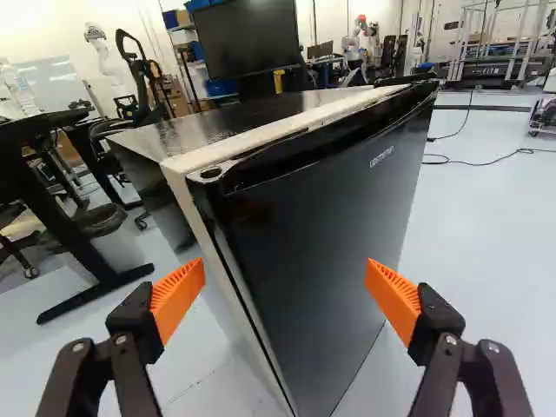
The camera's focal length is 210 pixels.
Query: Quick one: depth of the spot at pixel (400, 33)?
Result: About 762.1 centimeters.
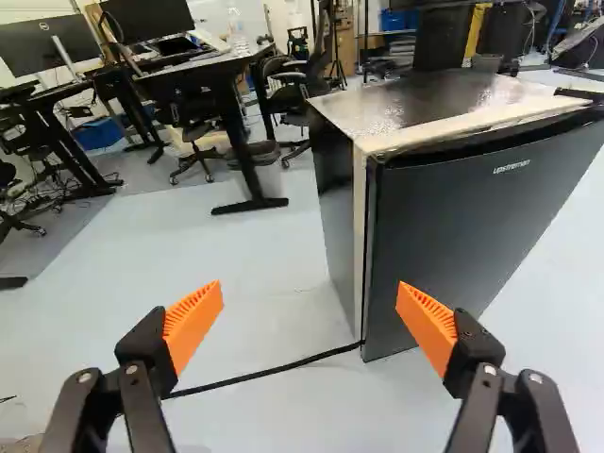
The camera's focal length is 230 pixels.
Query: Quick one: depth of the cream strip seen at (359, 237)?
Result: About 46.7 centimeters.
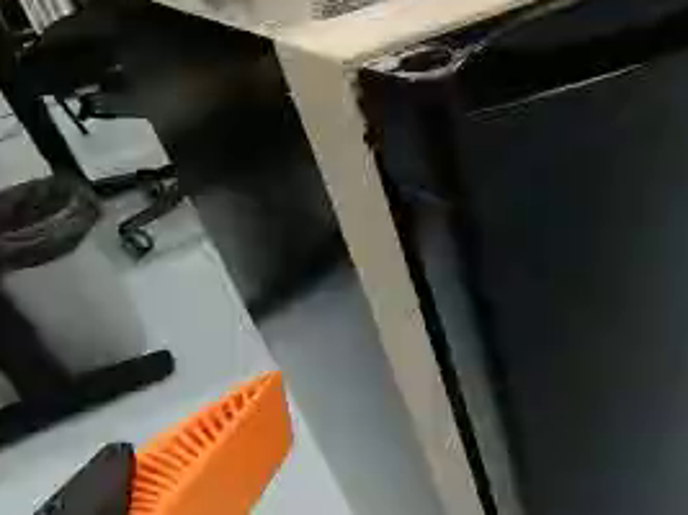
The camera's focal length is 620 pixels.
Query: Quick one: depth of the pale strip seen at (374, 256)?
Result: About 23.1 centimeters.
